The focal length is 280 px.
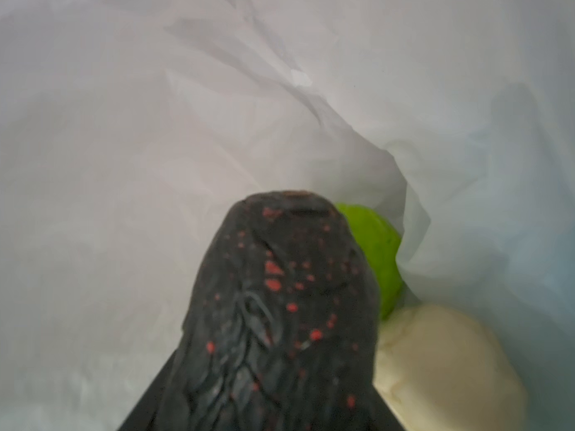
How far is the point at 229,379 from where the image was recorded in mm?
55

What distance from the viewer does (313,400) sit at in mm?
55

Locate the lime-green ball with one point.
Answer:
(376, 252)

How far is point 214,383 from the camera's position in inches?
2.21

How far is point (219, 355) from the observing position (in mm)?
58

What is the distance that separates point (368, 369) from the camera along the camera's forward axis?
0.216 ft

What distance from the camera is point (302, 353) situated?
57mm

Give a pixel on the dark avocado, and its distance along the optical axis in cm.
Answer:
(276, 321), 5.7 cm

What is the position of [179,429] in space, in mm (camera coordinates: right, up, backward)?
(-21, -39, -54)

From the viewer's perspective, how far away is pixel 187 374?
5.9cm

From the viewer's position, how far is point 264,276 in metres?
0.060
